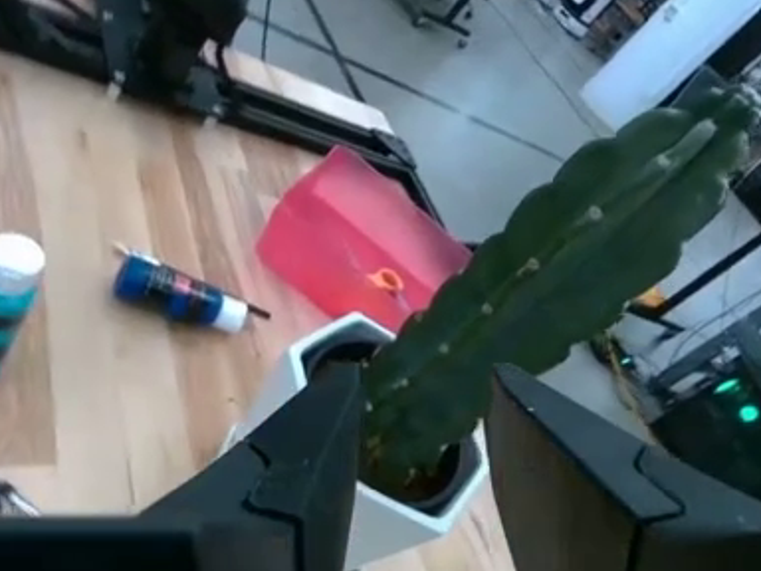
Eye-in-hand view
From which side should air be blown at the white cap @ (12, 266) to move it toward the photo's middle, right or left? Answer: Left.
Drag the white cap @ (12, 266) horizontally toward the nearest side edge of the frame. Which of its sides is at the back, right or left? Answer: Right.
